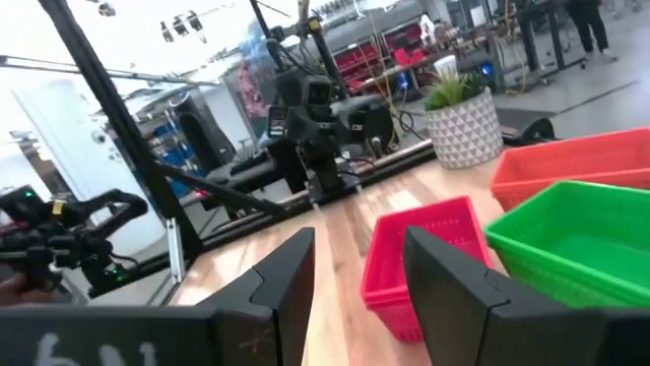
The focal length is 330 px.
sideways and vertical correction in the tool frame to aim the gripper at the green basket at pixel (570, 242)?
Right 25.1 cm / down 12.5 cm.
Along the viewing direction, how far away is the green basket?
Roughly 34.9 cm.
